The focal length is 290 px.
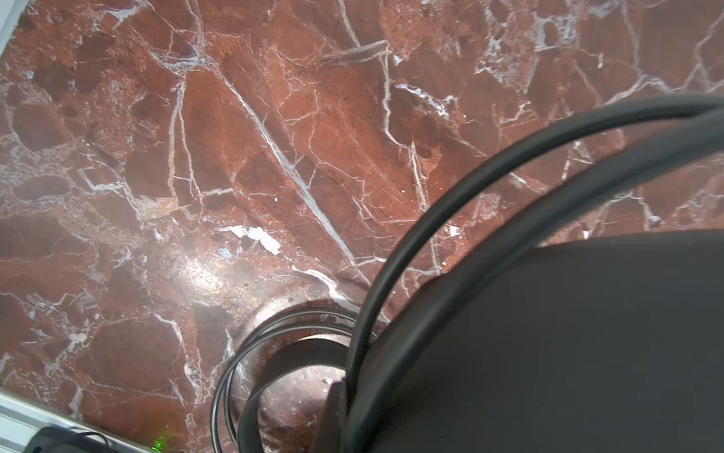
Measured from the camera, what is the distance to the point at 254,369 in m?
0.292

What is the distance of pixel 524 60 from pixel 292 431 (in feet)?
1.374

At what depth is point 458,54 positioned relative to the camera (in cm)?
26.7

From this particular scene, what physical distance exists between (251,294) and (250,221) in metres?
0.066

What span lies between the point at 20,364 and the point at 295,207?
0.279 metres

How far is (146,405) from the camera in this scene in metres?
0.280

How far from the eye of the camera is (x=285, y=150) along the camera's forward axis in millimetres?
257

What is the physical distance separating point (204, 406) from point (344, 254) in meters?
0.204

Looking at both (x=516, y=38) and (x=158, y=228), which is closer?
(x=158, y=228)

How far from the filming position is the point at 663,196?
1.096 feet

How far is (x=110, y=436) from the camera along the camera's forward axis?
0.922 ft

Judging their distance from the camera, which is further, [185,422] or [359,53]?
[185,422]

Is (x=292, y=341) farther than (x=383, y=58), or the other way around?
(x=292, y=341)

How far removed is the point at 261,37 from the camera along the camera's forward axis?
238mm

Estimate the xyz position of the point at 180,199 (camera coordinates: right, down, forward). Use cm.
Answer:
(-15.6, -2.1, 25.0)

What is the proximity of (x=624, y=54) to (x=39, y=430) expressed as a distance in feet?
2.119

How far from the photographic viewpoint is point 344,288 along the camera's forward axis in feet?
0.955

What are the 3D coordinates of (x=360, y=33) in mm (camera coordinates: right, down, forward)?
(-1, -151, 250)

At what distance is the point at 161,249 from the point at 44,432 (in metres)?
0.198

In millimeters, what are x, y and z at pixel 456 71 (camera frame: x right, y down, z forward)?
(85, -130, 269)

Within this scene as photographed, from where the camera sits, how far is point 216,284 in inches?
10.60
